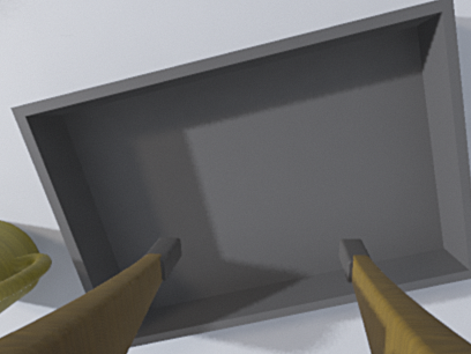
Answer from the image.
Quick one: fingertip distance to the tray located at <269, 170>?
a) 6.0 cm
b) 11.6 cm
b

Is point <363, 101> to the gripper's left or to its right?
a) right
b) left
a

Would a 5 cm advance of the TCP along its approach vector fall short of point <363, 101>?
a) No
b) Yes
b

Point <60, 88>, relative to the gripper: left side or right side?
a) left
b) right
a

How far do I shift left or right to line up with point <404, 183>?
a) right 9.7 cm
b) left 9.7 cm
a

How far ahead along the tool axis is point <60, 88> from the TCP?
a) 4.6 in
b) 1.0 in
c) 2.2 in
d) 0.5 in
a

